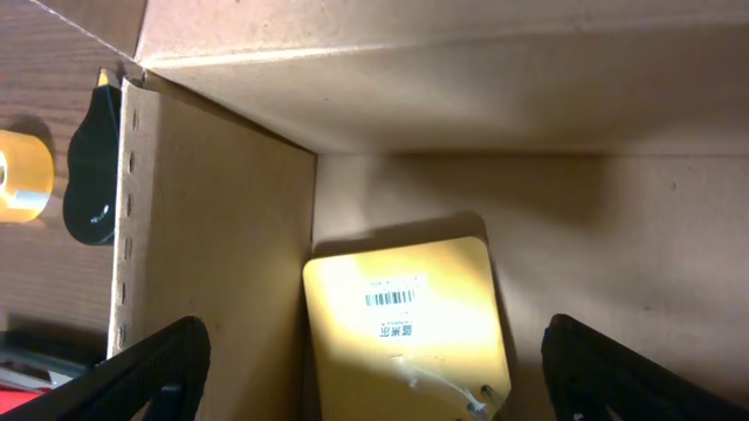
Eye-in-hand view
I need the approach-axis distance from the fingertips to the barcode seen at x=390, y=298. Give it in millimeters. Something like 54 mm.
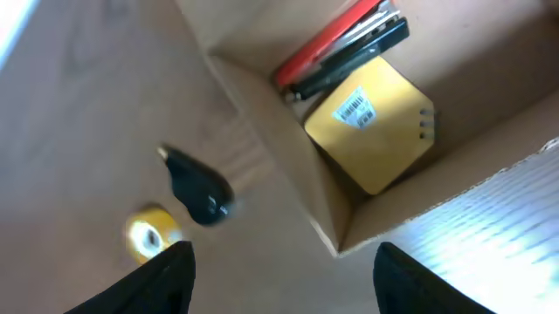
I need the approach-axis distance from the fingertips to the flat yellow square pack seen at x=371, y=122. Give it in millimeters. Something like 132 mm.
